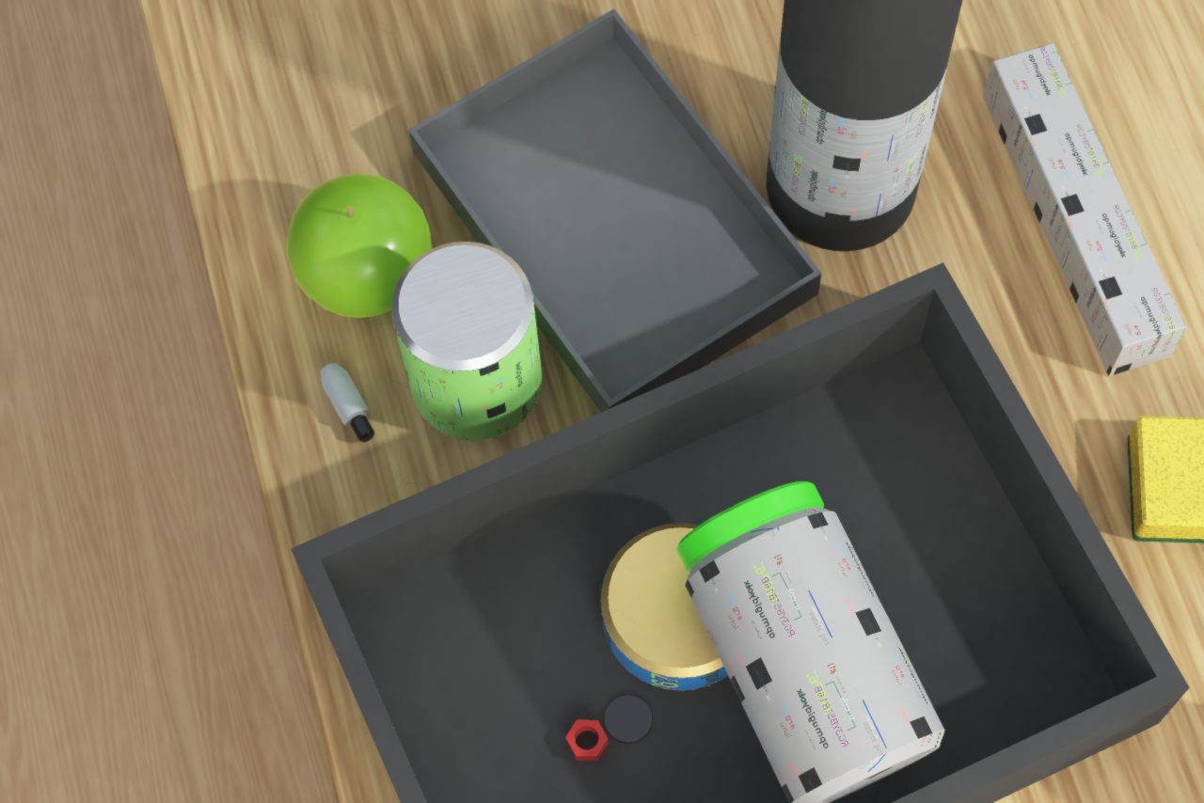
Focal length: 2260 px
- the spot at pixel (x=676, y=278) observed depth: 130 cm
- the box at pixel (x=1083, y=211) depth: 126 cm
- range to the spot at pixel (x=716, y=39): 136 cm
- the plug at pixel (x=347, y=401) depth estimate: 126 cm
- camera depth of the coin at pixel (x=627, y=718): 120 cm
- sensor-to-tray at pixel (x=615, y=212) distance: 131 cm
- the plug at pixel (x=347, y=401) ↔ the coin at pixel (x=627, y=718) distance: 24 cm
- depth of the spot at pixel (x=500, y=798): 119 cm
